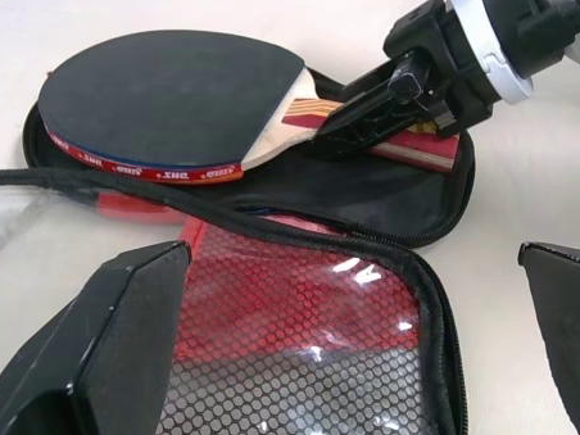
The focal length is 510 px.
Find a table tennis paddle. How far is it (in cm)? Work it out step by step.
Position in the image: (167, 99)
Endpoints: (39, 107), (335, 107)
Apparent size = 335 - 39 = 296 px
True size: about 16.5 cm
Distance from the camera = focal length * true size / apparent size = 510 * 16.5 / 296 = 28.4 cm
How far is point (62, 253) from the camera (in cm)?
24.5
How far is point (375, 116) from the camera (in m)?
0.254
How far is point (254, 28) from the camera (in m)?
0.423
